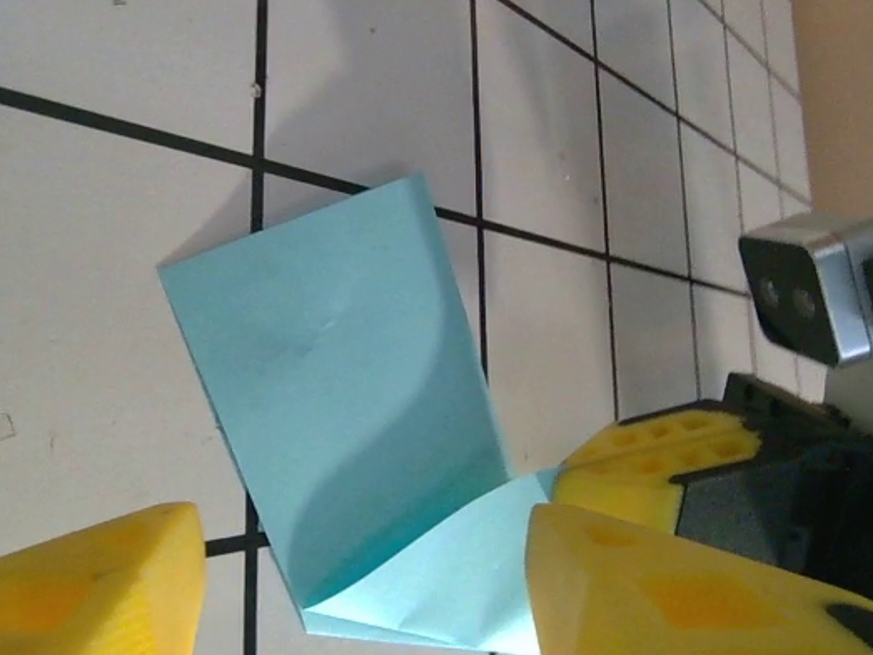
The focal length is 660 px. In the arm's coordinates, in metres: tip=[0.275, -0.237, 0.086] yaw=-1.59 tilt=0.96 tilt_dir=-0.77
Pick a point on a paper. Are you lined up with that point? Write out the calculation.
Paper: pixel (324, 323)
Spot straight below the gripper: (124, 489)
Error right in the image ≈ 0.057 m
Error up in the image ≈ 0.042 m
Image right, in the arm's axes = (cos(yaw), sin(yaw)) = (cos(-1.59), sin(-1.59)) = (-0.019, -1.000)
Image up, in the arm's axes = (-sin(yaw), cos(yaw)) = (1.000, -0.019)
Move = error right × image right + error up × image up = 0.057 × (-0.019, -1.000) + 0.042 × (1.000, -0.019) = (0.041, -0.058) m
Target = tip + move = (0.275, -0.237) + (0.041, -0.058) = (0.316, -0.295) m
Length of the move = √(0.041² + (-0.058)²) = 0.071 m
Lined up (within 0.02 m)? 0.071 ≥ 0.02, so no
